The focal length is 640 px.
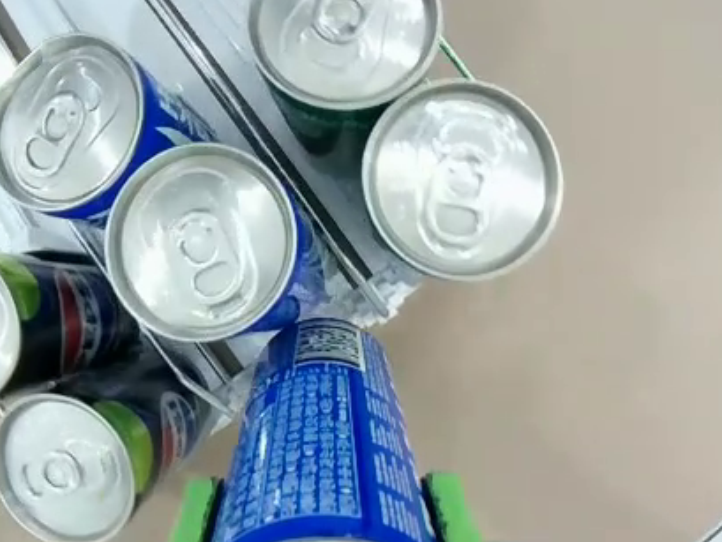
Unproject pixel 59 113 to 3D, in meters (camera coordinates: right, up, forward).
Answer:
(-0.083, 0.045, 0.159)

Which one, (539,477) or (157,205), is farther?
(539,477)

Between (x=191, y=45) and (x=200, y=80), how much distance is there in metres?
0.020

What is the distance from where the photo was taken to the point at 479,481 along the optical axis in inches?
12.14

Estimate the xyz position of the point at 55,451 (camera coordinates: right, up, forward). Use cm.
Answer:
(-9.7, -5.7, 18.0)

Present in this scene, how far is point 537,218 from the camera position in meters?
0.166

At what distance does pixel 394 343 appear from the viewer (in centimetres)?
30.6

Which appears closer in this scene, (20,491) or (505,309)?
(20,491)

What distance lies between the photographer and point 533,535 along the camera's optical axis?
1.017 feet

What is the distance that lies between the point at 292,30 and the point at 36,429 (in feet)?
0.474

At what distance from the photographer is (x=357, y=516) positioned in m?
0.105

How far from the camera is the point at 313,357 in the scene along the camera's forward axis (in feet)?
0.582

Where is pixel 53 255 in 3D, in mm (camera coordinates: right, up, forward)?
(-133, 8, 254)

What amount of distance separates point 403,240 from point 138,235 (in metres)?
0.068

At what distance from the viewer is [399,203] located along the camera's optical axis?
0.162 meters

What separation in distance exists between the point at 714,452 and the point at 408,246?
26.2 centimetres

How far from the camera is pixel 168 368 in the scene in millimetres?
262

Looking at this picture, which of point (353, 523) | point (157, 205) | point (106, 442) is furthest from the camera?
point (106, 442)

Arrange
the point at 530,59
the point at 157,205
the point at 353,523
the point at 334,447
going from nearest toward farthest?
the point at 353,523 < the point at 334,447 < the point at 157,205 < the point at 530,59

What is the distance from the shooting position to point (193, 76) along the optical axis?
0.974ft

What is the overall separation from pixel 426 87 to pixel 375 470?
0.098 meters

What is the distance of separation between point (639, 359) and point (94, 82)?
0.927ft

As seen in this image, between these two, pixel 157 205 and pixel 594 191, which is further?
pixel 594 191
